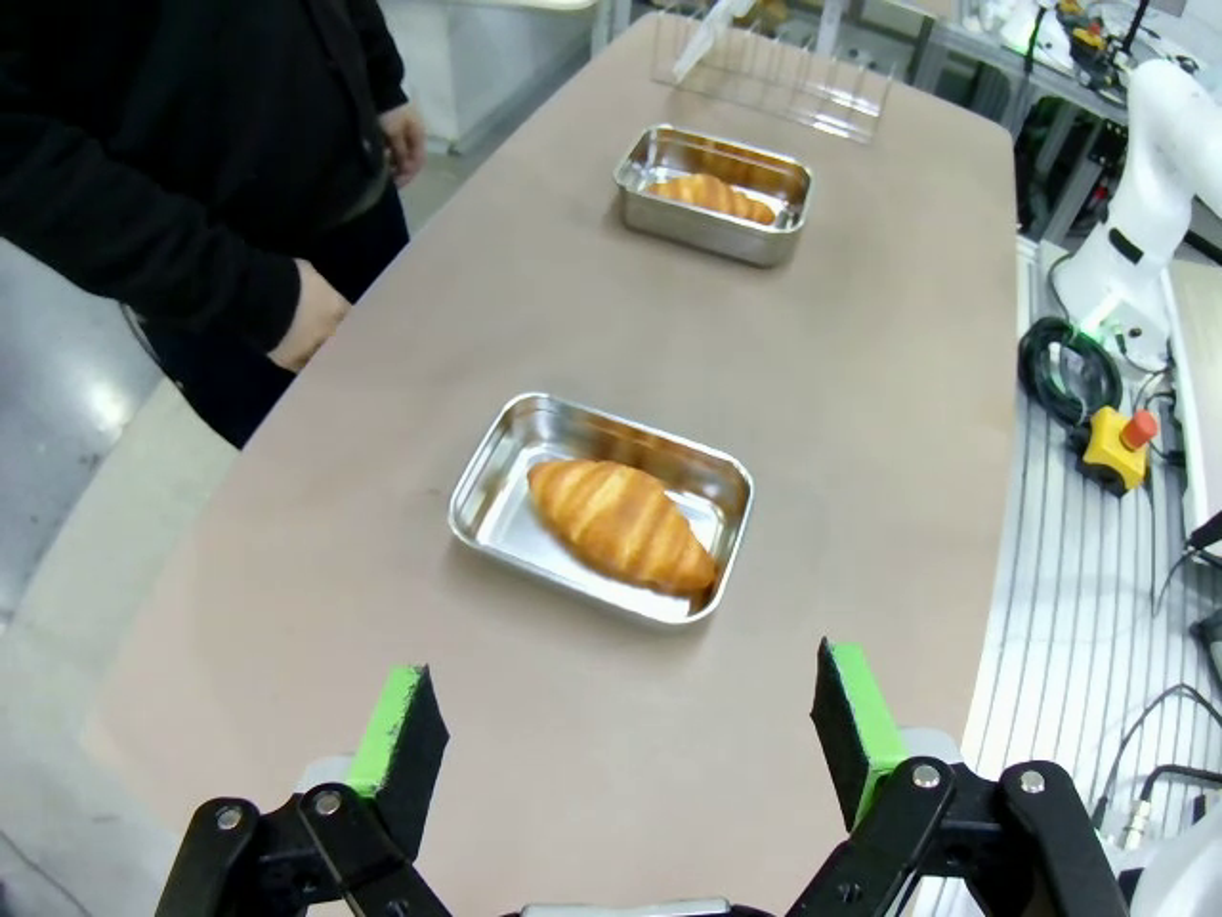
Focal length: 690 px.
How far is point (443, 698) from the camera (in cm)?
42.9
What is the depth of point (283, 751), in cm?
40.3
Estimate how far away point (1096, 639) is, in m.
0.605
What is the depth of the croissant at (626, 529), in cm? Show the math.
Physical span ≈ 12.3 cm
Endpoints: (565, 461), (684, 593)
Span in pixels = √((684 - 565)² + (593 - 461)²) = 178 px
Distance from the camera = focal length × physical span / span in pixels = 690 × 12.3 / 178 = 47.7 cm
